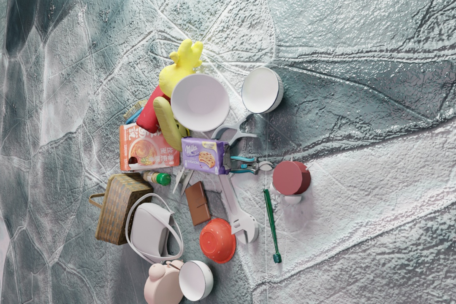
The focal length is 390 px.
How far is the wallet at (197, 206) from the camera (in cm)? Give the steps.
Opposite edges: (193, 184), (202, 222)
Real span ≈ 12.1 cm
Apparent span = √((202 - 193)² + (222 - 184)²) = 39 px
Distance from the camera = focal length × real span / apparent span = 390 × 12.1 / 39 = 121.0 cm
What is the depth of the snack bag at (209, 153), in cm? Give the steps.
Opposite edges: (181, 154), (230, 160)
Real span ≈ 14.3 cm
Apparent span = √((230 - 181)² + (160 - 154)²) = 49 px
Distance from the camera = focal length × real span / apparent span = 390 × 14.3 / 49 = 113.8 cm
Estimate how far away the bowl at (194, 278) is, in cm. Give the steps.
Opposite edges: (196, 260), (196, 301)
Real span ≈ 12.0 cm
Apparent span = 301 - 260 = 41 px
Distance from the camera = focal length × real span / apparent span = 390 × 12.0 / 41 = 114.1 cm
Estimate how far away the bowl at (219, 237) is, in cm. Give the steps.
Opposite edges: (218, 217), (218, 263)
Real span ≈ 13.1 cm
Apparent span = 263 - 217 = 46 px
Distance from the camera = focal length × real span / apparent span = 390 × 13.1 / 46 = 111.1 cm
